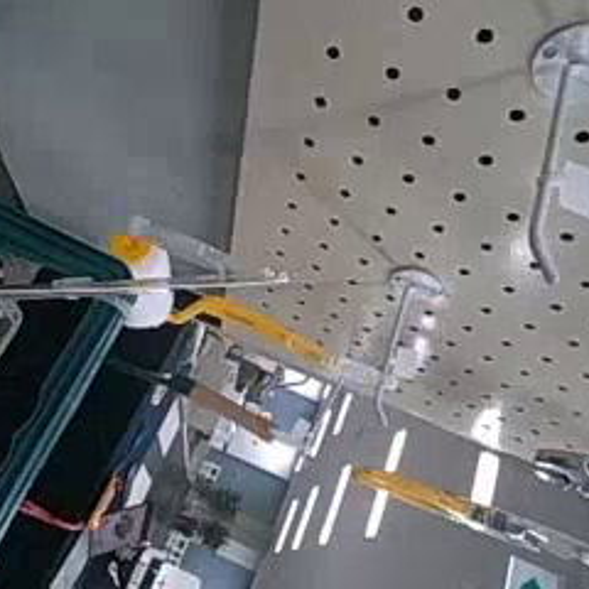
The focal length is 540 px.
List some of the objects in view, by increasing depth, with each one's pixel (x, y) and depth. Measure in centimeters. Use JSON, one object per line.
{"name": "yellow handled tool", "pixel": [222, 307], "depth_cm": 34.7}
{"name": "white metal hook", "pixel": [413, 281], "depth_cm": 35.6}
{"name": "yellow handled tool", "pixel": [425, 496], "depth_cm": 44.7}

